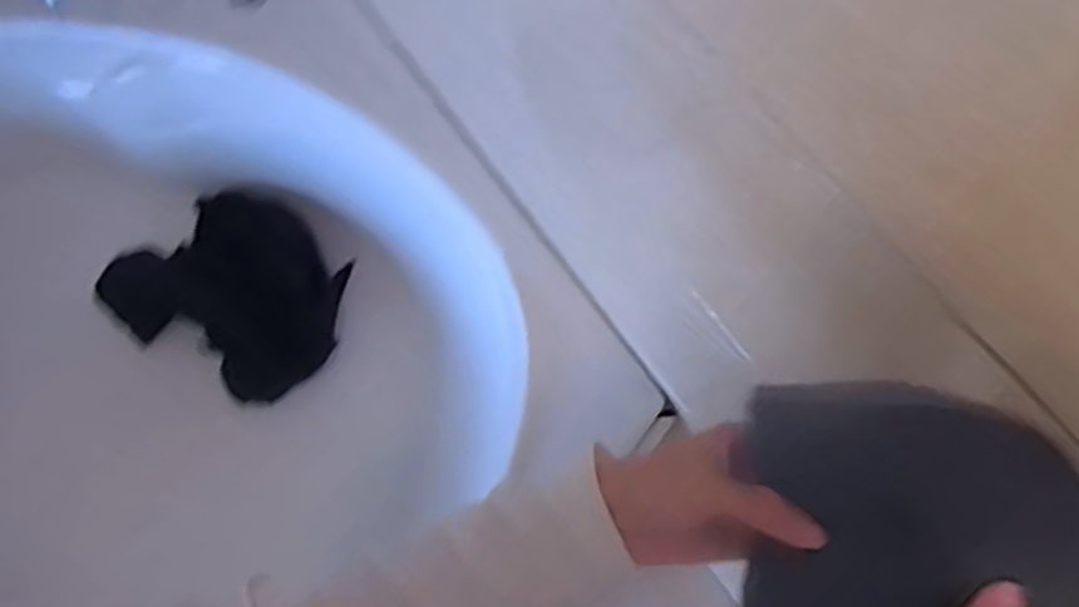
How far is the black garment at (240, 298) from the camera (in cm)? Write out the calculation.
Endpoints: (121, 253), (287, 392)
Physical size: about 39.8 cm
Size in pixels = sqrt((287 - 121)^2 + (392 - 253)^2) = 217 px
Focal length: about 800 px
Distance = focal length * physical size / size in pixels = 800 * 39.8 / 217 = 146.7 cm
